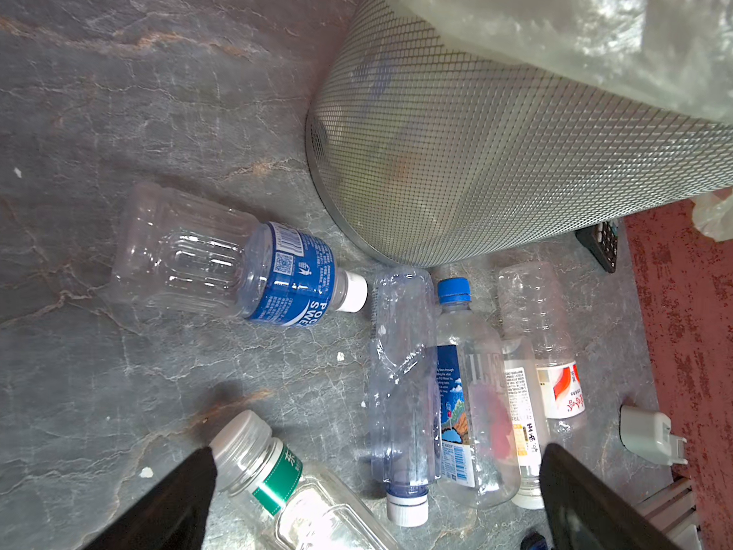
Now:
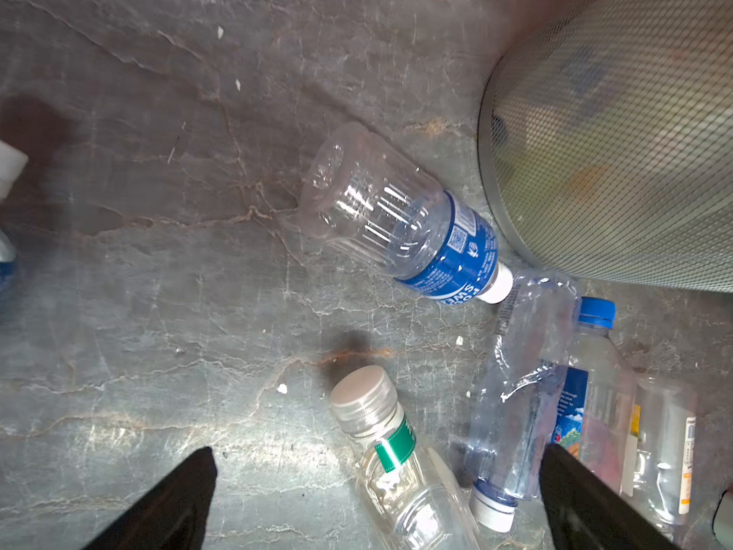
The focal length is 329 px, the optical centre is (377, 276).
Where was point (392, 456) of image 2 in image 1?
[274, 497]
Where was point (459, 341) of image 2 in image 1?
[340, 357]
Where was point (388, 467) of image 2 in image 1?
[274, 509]
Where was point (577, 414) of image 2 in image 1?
[457, 385]
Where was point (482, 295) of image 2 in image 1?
[342, 307]
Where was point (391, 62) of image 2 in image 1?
[199, 118]
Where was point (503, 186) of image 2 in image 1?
[340, 204]
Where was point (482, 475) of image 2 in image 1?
[387, 478]
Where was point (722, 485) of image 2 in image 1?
[617, 401]
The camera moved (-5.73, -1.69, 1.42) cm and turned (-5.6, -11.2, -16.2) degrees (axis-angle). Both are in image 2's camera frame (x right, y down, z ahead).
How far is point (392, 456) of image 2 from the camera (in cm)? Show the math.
Match in image 1: (274, 497)
Lens distortion: small, but non-square pixels can throw off triangulation
Depth ≈ 19.6 cm
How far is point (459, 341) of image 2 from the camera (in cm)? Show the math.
Match in image 1: (340, 357)
Lens distortion: small
Corrected for the turn = (340, 357) rotated by (5.6, 11.2, 16.2) degrees = (388, 319)
Shift in x = 388 - 459 = -71 px
Pixels from centre = 388 - 377 = 11 px
Depth = (focal length × move right - pixels from centre × move ahead) / shift = (329 × (-5.73) - 11 × 1.42) / (-71) = (-1885.17 - 15.62) / (-71) = -1900.79 / (-71) = 26.8 cm
